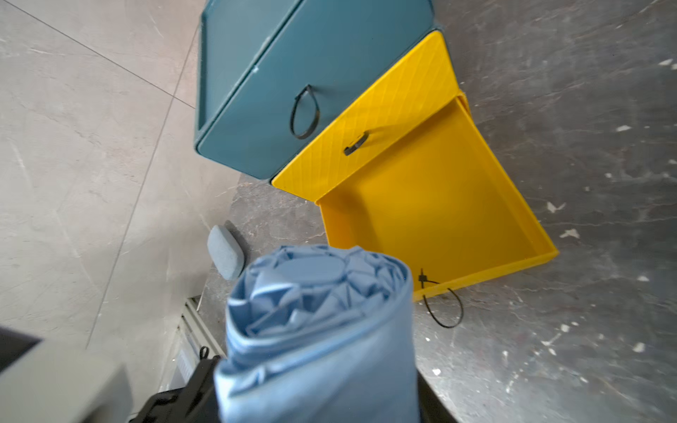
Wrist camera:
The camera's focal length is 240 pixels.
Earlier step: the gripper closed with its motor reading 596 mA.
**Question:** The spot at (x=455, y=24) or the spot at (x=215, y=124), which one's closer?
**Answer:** the spot at (x=215, y=124)

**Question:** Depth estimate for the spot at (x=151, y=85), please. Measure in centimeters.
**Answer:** ~50.7 cm

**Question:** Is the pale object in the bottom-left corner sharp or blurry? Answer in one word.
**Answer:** Blurry

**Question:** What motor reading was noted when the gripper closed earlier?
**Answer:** The motor reading was 596 mA when the gripper closed.

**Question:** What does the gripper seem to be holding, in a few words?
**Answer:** A light-blue bundle of folded fabric

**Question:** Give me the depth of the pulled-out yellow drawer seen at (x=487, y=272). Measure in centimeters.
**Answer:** ~20.2 cm

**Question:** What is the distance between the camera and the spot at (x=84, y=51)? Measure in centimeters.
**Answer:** ~43.3 cm

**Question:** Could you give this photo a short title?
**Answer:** Gripper beside an open container

